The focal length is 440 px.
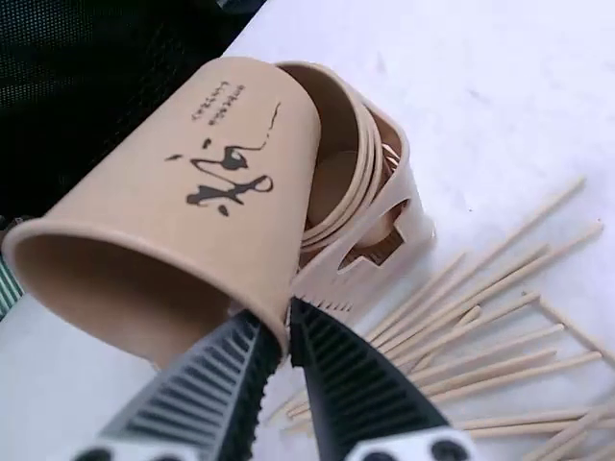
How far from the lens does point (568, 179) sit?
278 millimetres

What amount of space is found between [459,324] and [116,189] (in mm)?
240

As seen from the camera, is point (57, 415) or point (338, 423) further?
point (57, 415)

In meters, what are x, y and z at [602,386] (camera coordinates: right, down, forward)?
(0.179, 0.095, 0.257)

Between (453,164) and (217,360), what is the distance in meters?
0.246

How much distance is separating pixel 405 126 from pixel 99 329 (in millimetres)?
242

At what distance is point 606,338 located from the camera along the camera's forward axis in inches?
10.23

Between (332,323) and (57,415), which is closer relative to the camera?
(332,323)

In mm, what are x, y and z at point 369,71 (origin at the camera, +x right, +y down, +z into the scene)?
(54, -116, 330)

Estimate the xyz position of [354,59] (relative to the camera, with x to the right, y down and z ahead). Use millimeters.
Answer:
(43, -127, 335)

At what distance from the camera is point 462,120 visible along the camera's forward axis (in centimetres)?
30.3

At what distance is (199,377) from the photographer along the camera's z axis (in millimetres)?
97

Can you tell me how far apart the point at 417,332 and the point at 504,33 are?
21.5 centimetres

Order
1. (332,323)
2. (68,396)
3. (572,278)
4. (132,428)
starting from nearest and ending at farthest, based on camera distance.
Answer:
(132,428)
(332,323)
(572,278)
(68,396)

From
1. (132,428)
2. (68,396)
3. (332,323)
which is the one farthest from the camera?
(68,396)

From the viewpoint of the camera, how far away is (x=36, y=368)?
1.394 feet

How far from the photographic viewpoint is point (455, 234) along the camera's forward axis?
0.959ft

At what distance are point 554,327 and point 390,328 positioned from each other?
3.84 inches

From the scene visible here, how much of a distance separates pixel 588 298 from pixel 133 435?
0.277 meters

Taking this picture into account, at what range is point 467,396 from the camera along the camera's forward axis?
278mm

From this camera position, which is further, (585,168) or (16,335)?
(16,335)

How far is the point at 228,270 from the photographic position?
0.363 ft

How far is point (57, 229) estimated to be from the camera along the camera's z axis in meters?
0.108
